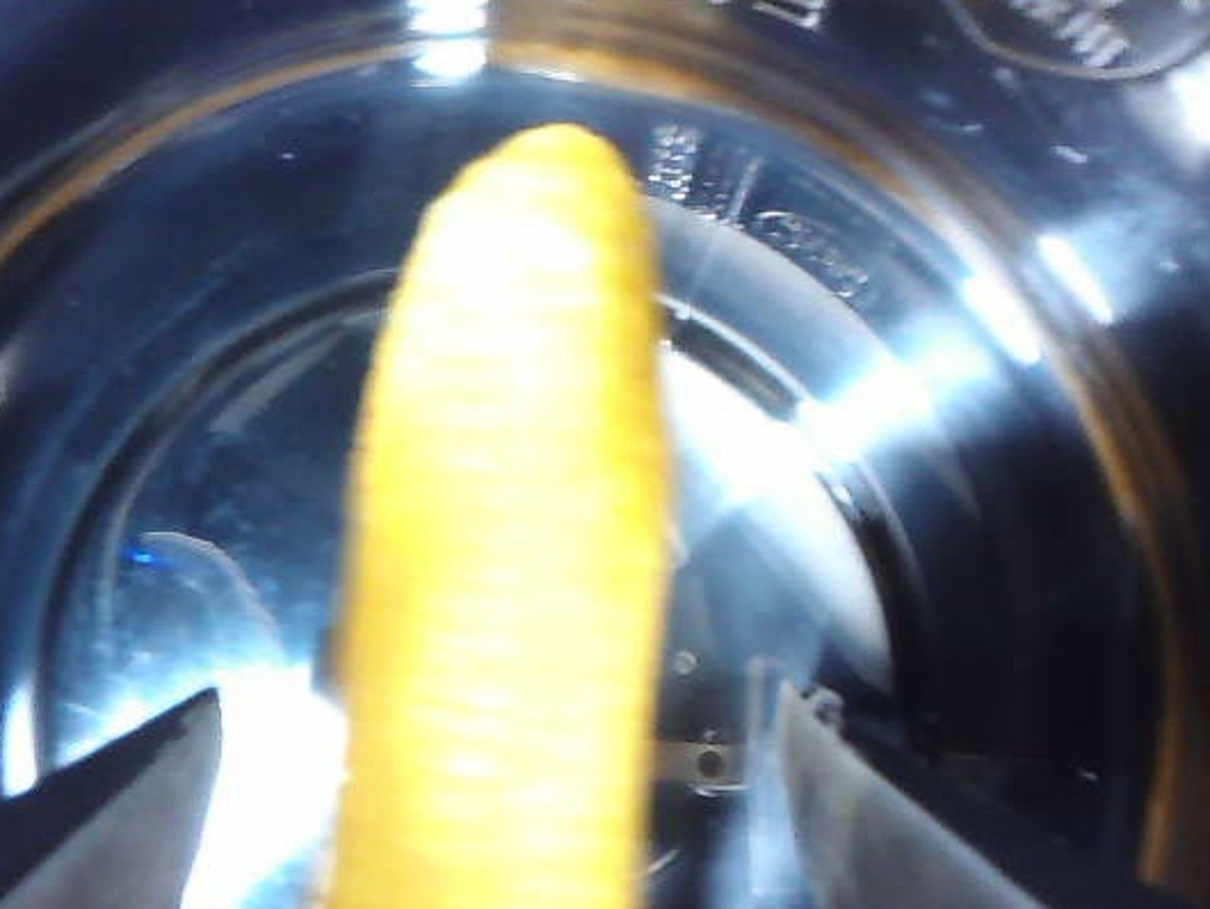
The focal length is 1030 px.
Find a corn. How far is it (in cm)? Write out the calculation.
Pixel: (505, 636)
Opposite edges: (344, 591), (663, 609)
Span in pixels = sqrt((663 - 344)**2 + (609 - 591)**2) = 320 px
True span ~ 3.2 cm
Distance = focal length * true span / span in pixels = 1030 * 3.2 / 320 = 10.3 cm
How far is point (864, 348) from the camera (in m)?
0.138
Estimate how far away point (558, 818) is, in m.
0.095
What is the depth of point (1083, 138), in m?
0.095
